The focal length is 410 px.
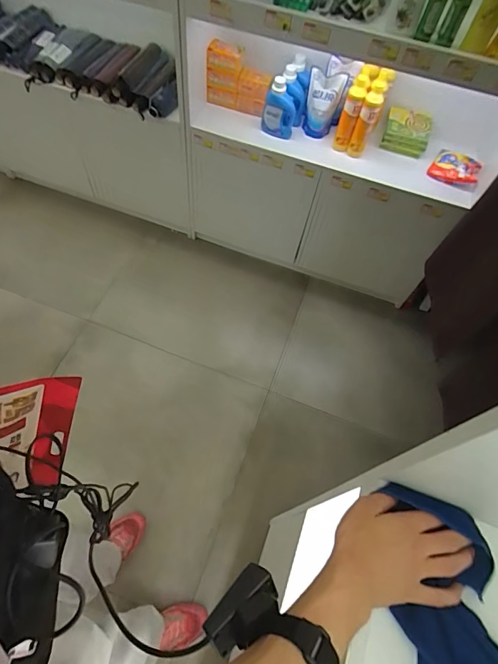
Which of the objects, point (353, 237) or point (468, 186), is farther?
point (353, 237)

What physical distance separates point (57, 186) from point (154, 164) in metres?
0.580

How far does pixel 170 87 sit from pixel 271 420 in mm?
1228

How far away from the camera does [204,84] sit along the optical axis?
1.402 metres

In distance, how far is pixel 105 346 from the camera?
1565 millimetres

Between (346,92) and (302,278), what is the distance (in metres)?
0.749

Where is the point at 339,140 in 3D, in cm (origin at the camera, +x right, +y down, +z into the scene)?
(28.3, -60.4, 128.6)

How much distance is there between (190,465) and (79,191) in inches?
51.76

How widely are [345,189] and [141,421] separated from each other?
3.451 feet

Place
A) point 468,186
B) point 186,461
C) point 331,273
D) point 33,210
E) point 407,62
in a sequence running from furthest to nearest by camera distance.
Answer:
point 33,210
point 331,273
point 186,461
point 468,186
point 407,62

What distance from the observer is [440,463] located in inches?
15.39

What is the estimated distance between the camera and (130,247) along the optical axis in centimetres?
187.8

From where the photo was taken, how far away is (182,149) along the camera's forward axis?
1470 mm

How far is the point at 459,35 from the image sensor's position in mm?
898

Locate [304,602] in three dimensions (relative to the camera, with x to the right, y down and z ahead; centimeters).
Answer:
(4.5, 22.4, 34.4)

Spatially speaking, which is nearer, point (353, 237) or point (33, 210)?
point (353, 237)

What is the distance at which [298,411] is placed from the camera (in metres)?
1.522

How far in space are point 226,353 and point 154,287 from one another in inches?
17.73

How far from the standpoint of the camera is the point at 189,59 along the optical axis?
133.1cm

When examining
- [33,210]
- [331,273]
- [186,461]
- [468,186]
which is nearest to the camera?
[468,186]

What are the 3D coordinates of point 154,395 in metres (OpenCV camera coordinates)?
(-0.351, 0.234, 1.491)

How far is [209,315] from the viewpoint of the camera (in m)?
1.773
